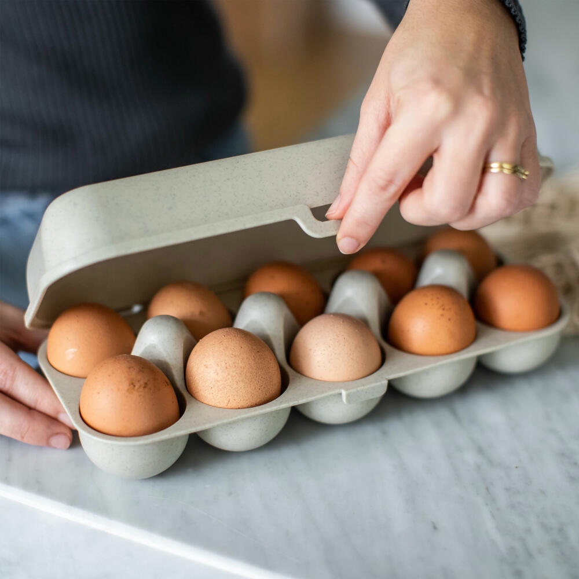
1. From where this photo was taken, how far away is the gold ring seen at [506, 169]? Use millimeters. No need to be exact. Leave out the unit.
396
2. How far would I have to move to get from the brown egg seen at [128, 397] to the gold ring seen at [506, 169] in a straight line? Use millimeters. No need to be exact. Leave out the unit.
194
3. If I drew a straight line from the spot at [47, 137] to the egg carton lid seen at [191, 228], how long would it be? Use millimeters. No need to be exact. Leave out the unit.
208
